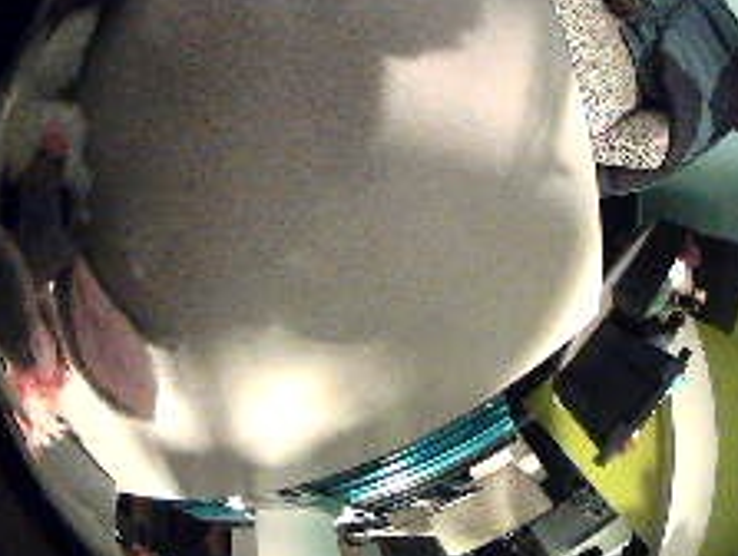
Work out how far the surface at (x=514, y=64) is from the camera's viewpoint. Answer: 0.060 m or so.
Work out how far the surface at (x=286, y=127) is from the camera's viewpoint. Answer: 0.065 m or so.
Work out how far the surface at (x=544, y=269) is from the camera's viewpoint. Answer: 0.101 m or so.
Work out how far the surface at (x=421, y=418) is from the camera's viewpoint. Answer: 0.132 m or so.
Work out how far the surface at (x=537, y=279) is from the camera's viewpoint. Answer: 0.103 m or so.
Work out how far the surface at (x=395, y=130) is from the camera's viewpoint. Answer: 0.069 m or so.
